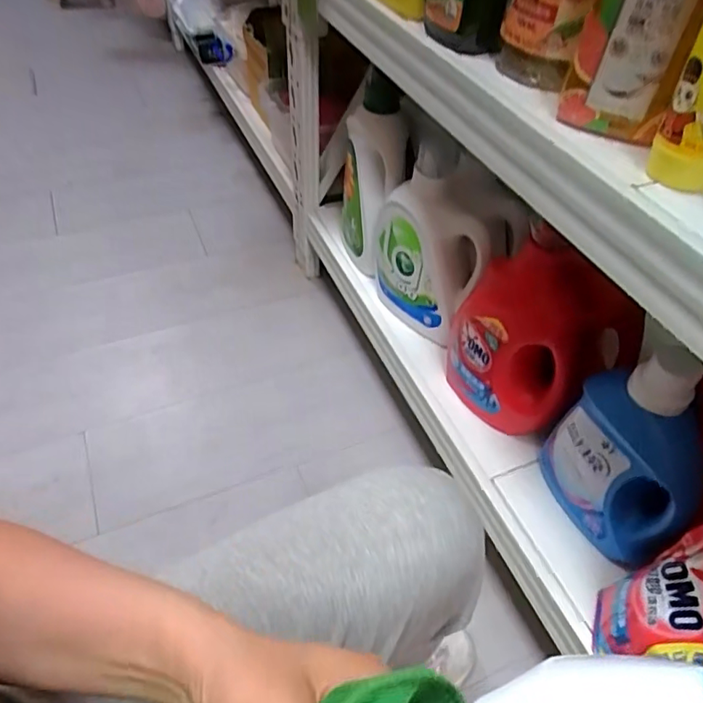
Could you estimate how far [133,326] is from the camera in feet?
3.637

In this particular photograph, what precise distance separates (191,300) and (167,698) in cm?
100.9

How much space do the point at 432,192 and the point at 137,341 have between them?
670 mm

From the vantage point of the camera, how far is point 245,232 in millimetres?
1286

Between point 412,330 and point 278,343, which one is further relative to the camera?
point 278,343

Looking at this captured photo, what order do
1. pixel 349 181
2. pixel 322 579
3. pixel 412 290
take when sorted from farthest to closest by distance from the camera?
pixel 349 181
pixel 412 290
pixel 322 579

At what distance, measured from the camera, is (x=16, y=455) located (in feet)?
3.051

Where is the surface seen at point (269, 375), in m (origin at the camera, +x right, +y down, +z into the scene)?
(-0.160, 0.046, 1.057)

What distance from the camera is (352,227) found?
987 millimetres

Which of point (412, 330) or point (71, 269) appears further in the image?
point (71, 269)

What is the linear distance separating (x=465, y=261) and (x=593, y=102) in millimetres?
353

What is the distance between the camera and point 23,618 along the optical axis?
0.264 m

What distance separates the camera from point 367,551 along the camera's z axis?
0.355 m

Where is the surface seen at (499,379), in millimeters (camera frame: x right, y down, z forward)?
(196, 37, 721)

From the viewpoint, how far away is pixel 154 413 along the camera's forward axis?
3.184 feet

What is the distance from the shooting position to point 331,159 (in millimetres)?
1061

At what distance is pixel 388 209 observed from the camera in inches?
31.32

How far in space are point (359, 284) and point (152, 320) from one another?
1.441ft

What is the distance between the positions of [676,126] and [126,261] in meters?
1.102

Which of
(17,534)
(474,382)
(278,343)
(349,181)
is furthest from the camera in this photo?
(278,343)

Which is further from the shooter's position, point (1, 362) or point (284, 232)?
point (284, 232)

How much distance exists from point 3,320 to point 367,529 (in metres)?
1.054

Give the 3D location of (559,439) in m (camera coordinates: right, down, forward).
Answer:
(0.260, 0.110, 0.680)
